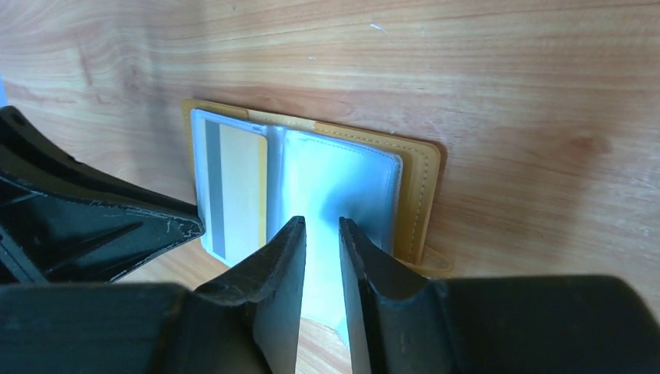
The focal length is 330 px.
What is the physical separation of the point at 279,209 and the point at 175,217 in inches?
2.82

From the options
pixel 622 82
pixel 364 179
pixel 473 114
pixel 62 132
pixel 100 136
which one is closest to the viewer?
pixel 622 82

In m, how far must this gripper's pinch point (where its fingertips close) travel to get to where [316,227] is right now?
0.012

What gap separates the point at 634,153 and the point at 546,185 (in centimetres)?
2.2

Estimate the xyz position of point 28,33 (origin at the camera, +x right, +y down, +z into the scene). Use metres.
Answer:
(-0.330, -0.168, 0.367)

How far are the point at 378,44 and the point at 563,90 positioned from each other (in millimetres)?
64

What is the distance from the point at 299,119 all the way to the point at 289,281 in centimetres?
8.6

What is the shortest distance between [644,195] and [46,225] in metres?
0.244

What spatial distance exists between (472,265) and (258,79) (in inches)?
5.17

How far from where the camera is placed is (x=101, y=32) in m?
0.263

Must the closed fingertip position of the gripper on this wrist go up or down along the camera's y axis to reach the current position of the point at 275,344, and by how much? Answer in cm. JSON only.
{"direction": "down", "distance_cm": 1.7}

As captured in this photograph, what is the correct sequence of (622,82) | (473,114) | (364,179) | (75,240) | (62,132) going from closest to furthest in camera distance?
(622,82)
(473,114)
(364,179)
(75,240)
(62,132)

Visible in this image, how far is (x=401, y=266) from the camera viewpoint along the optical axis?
3.52 inches

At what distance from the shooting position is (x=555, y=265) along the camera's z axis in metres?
0.108

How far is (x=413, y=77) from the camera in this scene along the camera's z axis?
12.2 cm

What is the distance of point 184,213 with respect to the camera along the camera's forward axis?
208 millimetres

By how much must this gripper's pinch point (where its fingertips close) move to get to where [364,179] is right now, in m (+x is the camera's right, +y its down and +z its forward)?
(0.022, -0.020, -0.010)

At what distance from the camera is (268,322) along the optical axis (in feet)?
0.214

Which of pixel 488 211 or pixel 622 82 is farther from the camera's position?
pixel 488 211

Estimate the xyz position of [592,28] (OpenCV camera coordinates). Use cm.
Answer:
(7.2, -4.2, 9.0)

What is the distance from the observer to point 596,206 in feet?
0.322

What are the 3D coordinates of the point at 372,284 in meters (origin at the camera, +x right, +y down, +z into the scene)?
(0.010, 0.022, 0.075)

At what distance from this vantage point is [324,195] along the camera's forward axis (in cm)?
15.4

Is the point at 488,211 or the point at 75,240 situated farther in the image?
the point at 75,240

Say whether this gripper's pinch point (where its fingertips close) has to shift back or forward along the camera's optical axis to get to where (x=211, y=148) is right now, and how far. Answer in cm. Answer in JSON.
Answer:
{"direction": "forward", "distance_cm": 4.2}

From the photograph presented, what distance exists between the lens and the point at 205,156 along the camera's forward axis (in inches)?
7.68

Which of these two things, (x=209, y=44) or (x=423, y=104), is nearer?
(x=423, y=104)
